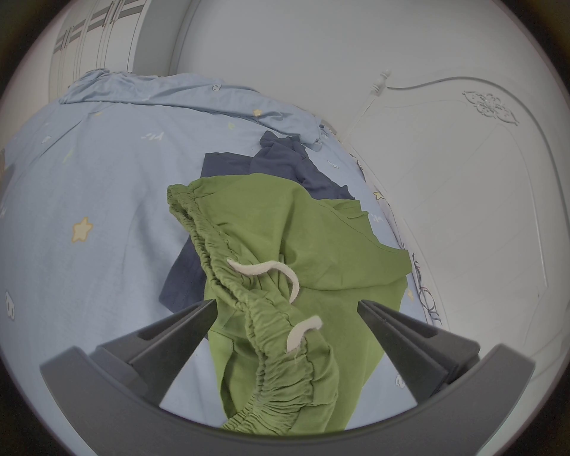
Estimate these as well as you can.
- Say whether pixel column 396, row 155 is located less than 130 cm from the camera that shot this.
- yep
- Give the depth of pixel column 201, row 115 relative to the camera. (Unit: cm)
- approximately 36.1 cm
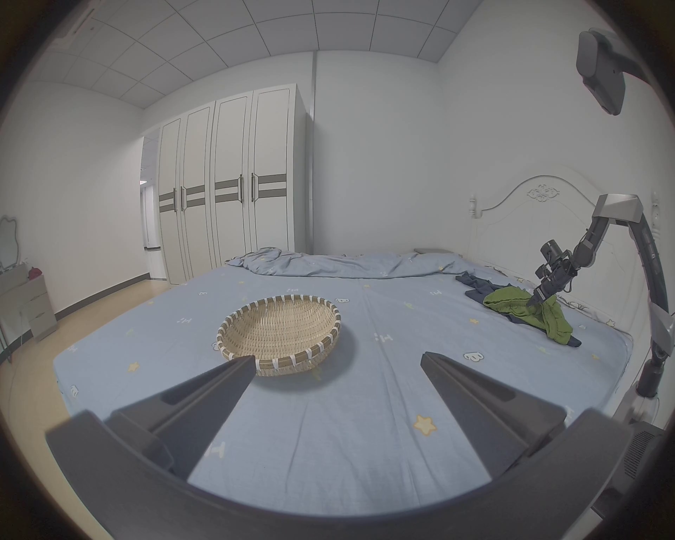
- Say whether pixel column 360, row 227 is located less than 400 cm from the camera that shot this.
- yep
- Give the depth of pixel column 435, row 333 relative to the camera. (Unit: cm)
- approximately 45.1 cm
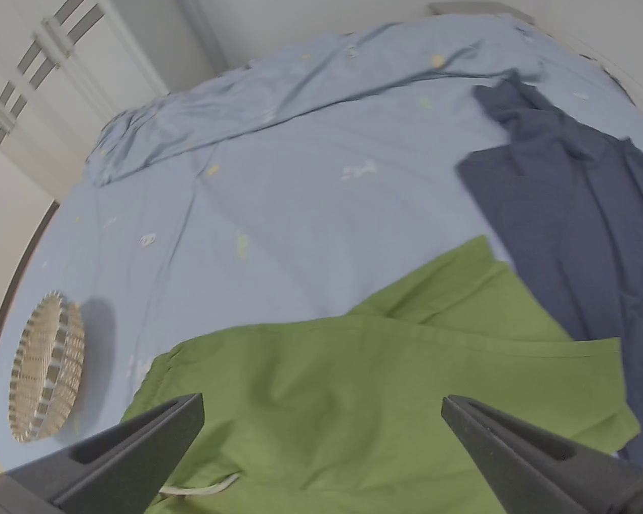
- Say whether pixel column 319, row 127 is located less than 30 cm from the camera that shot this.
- nope
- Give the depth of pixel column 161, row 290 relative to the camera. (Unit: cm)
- approximately 36.6 cm
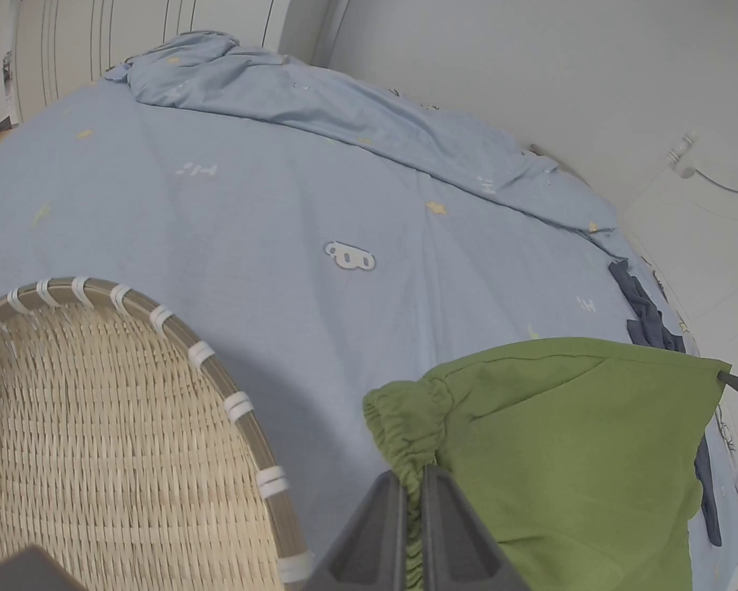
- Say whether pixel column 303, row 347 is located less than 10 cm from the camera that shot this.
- nope
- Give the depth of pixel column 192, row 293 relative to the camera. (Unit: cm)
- approximately 20.2 cm
